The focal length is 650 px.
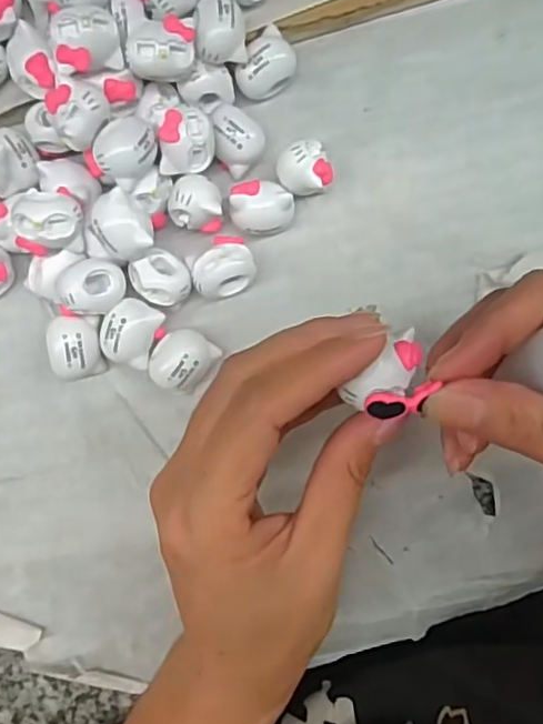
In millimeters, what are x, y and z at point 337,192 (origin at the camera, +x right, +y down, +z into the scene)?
(27, -70, 272)

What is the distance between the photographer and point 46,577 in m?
0.26

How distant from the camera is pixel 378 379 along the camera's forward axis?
18.2 centimetres

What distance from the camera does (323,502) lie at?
18.9 centimetres

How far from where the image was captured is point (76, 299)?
0.24m

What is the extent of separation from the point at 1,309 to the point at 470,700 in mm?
224

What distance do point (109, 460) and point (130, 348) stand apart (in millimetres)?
48

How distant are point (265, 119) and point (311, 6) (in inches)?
1.83

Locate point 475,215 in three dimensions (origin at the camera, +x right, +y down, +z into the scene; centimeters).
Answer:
(8.4, -6.0, 27.1)

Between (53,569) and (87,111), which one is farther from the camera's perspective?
(53,569)

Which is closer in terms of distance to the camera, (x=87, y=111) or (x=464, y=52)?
(x=87, y=111)

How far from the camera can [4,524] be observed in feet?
0.84

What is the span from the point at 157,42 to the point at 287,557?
18.3 cm

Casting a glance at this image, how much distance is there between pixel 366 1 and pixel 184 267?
5.18 inches

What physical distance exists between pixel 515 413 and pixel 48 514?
0.588 ft

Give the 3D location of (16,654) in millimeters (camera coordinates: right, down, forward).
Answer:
(-100, 114, 254)

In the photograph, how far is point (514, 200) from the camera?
273 mm

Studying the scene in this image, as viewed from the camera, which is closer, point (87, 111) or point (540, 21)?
point (87, 111)

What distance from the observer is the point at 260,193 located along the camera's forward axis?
0.25m

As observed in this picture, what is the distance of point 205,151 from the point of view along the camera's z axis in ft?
0.82

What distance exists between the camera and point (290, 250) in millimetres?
269
